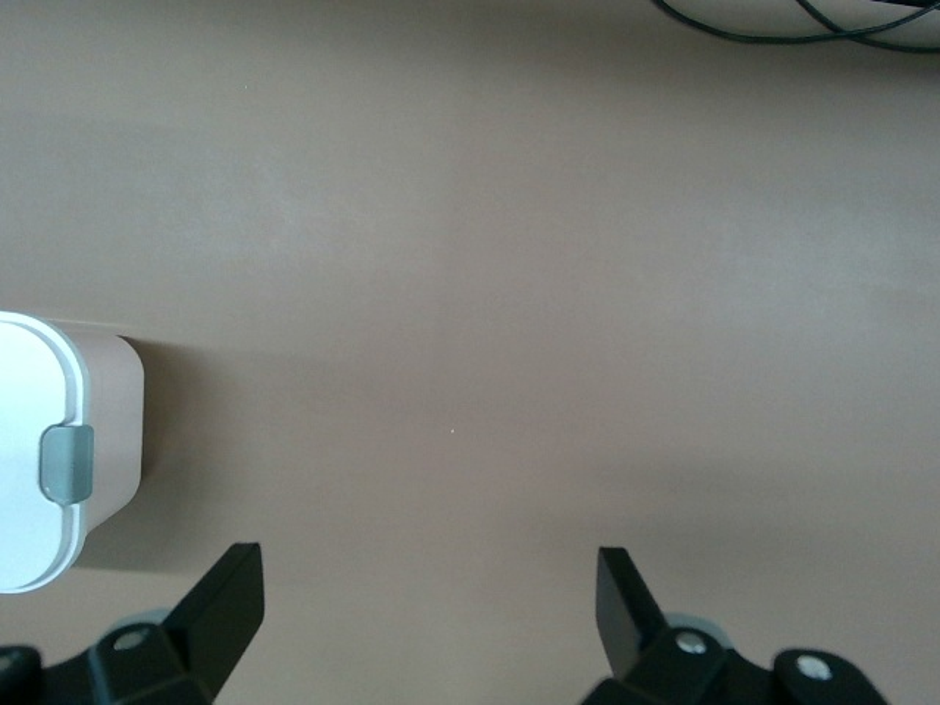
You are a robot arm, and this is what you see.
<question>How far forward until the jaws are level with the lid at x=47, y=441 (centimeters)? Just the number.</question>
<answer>29.2</answer>
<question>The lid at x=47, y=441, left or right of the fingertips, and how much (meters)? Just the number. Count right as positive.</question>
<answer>-0.332</answer>
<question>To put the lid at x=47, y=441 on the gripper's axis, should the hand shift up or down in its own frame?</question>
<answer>down</answer>
